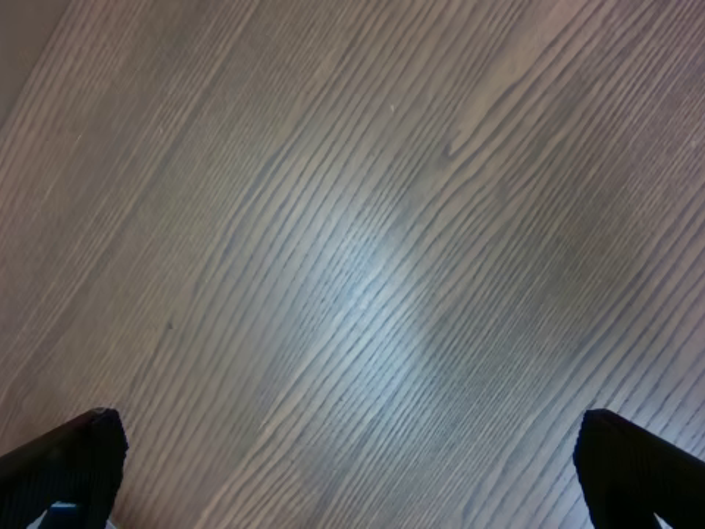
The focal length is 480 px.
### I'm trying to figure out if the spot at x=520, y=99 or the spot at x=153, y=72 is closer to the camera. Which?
The spot at x=520, y=99 is nearer.

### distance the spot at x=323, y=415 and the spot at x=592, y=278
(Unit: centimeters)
Around 23.2 cm, point to point.

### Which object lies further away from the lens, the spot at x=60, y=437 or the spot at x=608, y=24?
The spot at x=608, y=24 is the more distant one.

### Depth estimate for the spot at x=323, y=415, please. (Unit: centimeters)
The depth is 38.7 cm.

